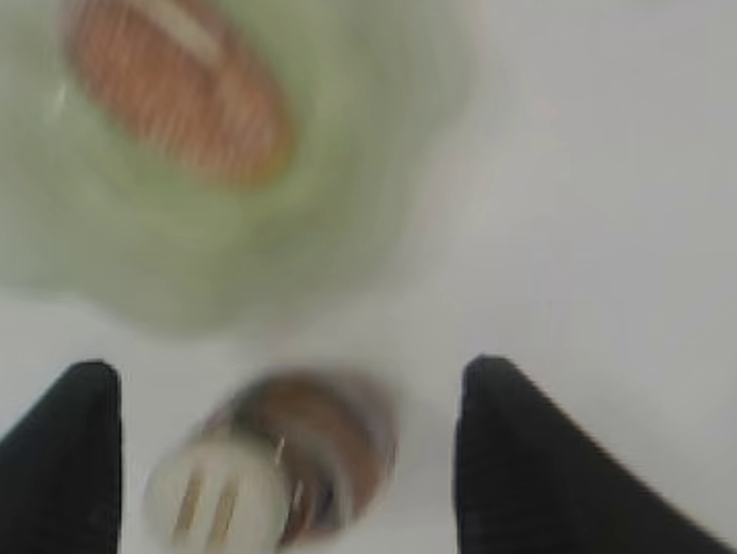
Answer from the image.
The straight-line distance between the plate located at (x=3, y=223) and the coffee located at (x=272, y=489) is 19.9 centimetres.
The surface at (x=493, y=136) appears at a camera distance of 39.2 centimetres.
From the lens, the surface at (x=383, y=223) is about 39.6 centimetres away.
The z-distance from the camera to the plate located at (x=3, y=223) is 37.8 centimetres.
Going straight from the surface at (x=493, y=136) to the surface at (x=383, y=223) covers 5.3 centimetres.
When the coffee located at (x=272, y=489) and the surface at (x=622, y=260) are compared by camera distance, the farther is the surface at (x=622, y=260).
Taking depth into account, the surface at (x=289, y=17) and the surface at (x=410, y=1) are 5.9 centimetres apart.
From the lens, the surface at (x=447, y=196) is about 39.3 centimetres away.
